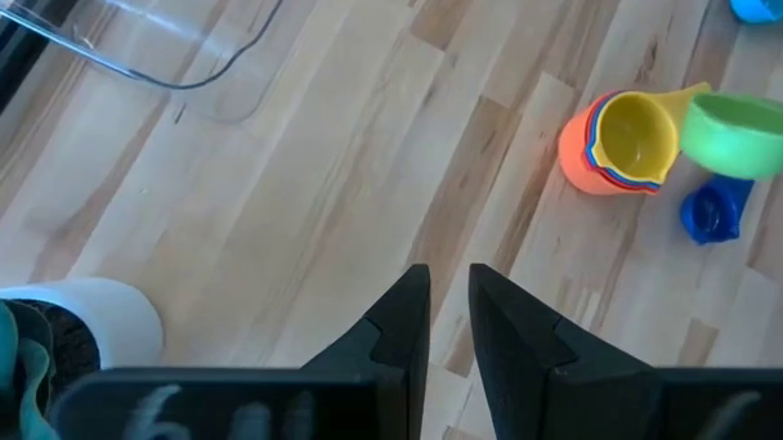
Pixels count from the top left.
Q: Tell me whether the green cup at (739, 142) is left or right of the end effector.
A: Right for the green cup at (739, 142).
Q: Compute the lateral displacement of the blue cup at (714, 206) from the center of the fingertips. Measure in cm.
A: Roughly 27.4 centimeters to the right for the blue cup at (714, 206).
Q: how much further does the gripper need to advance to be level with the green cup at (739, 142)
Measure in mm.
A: Estimated 135 millimeters.
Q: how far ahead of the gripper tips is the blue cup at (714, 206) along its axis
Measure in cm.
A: About 27.7 centimeters, forward only.
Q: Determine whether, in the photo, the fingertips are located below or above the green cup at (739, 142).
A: In the photo, the fingertips are below the green cup at (739, 142).
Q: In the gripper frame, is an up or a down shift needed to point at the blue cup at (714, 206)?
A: For pointing at the blue cup at (714, 206), the required vertical shift in the gripper frame is down.
